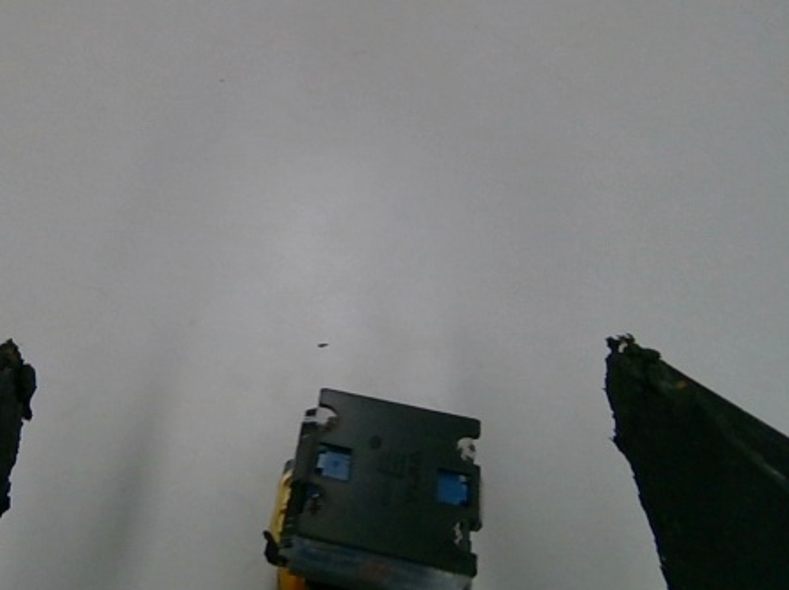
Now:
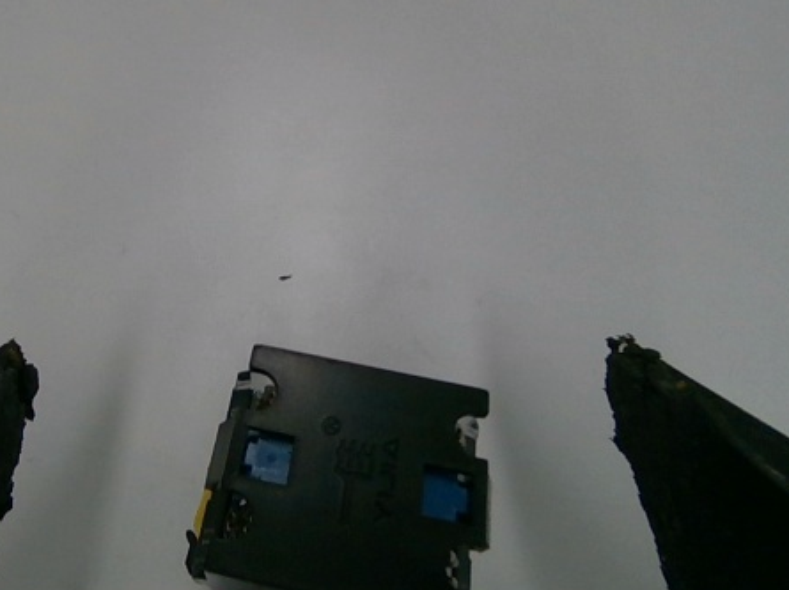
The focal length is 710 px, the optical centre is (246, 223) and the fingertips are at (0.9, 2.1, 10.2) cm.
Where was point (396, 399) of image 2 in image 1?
[418, 425]
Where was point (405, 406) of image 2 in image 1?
[424, 430]
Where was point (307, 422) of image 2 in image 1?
[359, 440]
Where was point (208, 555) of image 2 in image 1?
[296, 526]
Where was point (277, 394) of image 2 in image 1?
[337, 422]
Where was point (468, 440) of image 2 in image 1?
[467, 454]
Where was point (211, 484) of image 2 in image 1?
[294, 482]
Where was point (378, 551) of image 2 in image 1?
[408, 524]
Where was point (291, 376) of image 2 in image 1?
[347, 410]
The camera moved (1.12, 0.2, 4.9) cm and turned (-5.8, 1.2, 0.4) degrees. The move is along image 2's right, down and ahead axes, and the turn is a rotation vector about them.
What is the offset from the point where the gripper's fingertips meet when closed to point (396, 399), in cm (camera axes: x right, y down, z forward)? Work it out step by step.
Same point in image 1: (418, 425)
Lens distortion: small
Without the rotation = (418, 425) rotated by (5.8, -1.2, -0.4) degrees = (400, 347)
Parallax in y = 347 - 399 = -52 px
Pixels from centre = 347 - 223 = 124 px
Depth = (focal length × move down - pixels from centre × move ahead) / parallax = (710 × 0.2 - 124 × 4.9) / (-52) = (142 - 607.6) / (-52) = -465.6 / (-52) = 9.0 cm
Right of the camera = (x - centre x) × depth / focal length = (396 - 246) × 9.0 / 710 = 1.9 cm
Down from the camera = (y - centre y) × depth / focal length = (399 - 223) × 9.0 / 710 = 2.2 cm
From the fingertips = (right, down, depth) - fingertips = (1.9, 2.2, 9.0) - (0.9, 2.1, 10.2) = (1.0, 0.1, -1.2) cm
Would the fingertips close on that exact spot? yes
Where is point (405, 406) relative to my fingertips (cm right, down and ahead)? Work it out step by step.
Same point in image 1: (424, 430)
Lens distortion: small
Without the rotation = (424, 430) rotated by (5.8, -1.2, -0.4) degrees = (405, 352)
Parallax in y = 352 - 406 = -54 px
Pixels from centre = 352 - 223 = 129 px
Depth = (focal length × move down - pixels from centre × move ahead) / parallax = (710 × 0.2 - 129 × 4.9) / (-54) = (142 - 632.1) / (-54) = -490.1 / (-54) = 9.1 cm
Right of the camera = (x - centre x) × depth / focal length = (405 - 246) × 9.1 / 710 = 2.0 cm
Down from the camera = (y - centre y) × depth / focal length = (406 - 223) × 9.1 / 710 = 2.3 cm
From the fingertips = (right, down, depth) - fingertips = (2.0, 2.3, 9.1) - (0.9, 2.1, 10.2) = (1.1, 0.2, -1.1) cm
Would the fingertips close on that exact spot? yes
